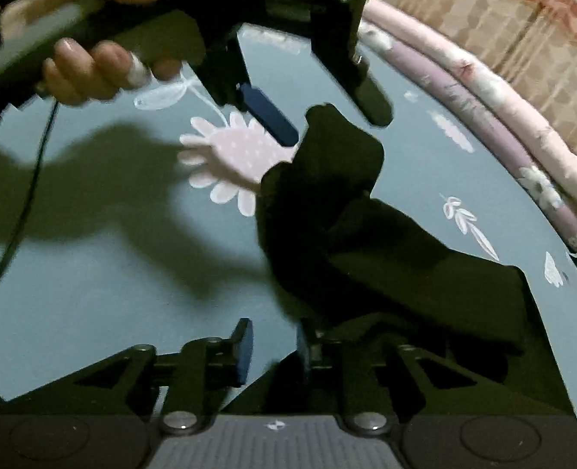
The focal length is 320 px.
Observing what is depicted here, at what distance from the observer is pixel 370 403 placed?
0.06 metres

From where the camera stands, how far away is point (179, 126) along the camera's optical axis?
0.28 m

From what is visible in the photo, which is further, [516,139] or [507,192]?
[516,139]

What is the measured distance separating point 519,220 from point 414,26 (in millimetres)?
757

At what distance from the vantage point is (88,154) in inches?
8.57

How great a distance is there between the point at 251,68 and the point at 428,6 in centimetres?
229.9

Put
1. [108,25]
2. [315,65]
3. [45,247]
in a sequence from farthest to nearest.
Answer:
[315,65], [45,247], [108,25]

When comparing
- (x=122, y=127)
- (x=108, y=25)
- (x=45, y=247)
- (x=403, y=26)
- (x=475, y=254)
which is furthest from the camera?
(x=403, y=26)

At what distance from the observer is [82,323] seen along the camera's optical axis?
0.473 ft

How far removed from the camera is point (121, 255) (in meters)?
0.18

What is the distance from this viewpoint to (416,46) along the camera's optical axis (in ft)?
2.87

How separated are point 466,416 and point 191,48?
19.3cm

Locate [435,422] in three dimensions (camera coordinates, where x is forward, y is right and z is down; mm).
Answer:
(50, 29, 36)

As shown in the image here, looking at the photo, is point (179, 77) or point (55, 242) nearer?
point (55, 242)

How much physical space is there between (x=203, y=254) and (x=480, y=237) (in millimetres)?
366

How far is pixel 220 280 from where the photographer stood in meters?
0.20

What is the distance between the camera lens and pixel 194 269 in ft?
0.64

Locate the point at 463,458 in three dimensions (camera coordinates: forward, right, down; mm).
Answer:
(39, 31, 38)

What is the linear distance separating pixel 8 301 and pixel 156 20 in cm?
17.4

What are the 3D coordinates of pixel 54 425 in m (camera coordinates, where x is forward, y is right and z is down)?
(0.042, -0.046, 0.036)

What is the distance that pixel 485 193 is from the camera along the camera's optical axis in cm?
50.6

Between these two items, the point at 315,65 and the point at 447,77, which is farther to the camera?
the point at 447,77

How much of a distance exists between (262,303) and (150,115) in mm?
210
